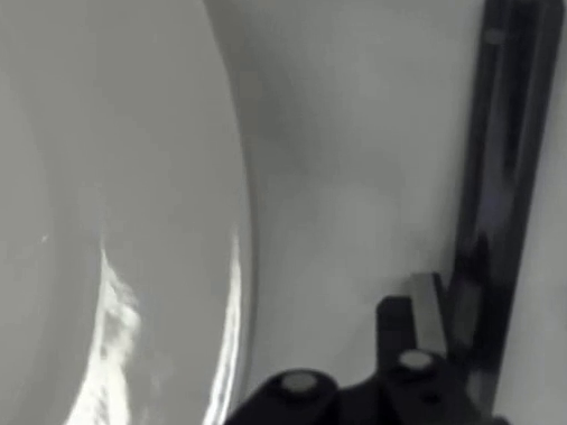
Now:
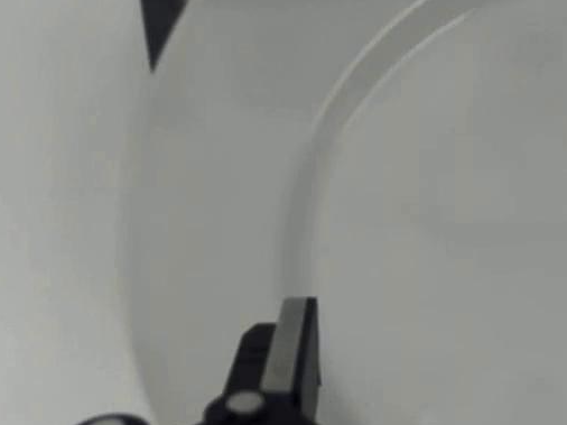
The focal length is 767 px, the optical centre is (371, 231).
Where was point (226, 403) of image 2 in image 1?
on the gripper
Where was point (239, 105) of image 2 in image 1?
out of view
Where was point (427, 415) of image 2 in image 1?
out of view
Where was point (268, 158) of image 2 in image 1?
out of view
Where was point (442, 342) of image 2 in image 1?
out of view
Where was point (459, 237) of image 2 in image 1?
out of view
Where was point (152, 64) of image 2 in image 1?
out of view
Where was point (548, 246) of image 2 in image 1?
out of view
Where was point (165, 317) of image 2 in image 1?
out of view
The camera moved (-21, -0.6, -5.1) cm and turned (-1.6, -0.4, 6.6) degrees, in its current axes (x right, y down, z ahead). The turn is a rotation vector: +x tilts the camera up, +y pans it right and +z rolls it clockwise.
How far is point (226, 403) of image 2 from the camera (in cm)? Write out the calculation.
In image 1: it moves with the camera, so can't triangulate
Estimated depth ≈ 11.4 cm
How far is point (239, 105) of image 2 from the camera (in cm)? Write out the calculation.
In image 1: out of view, so can't triangulate
Estimated depth ≈ 21.0 cm
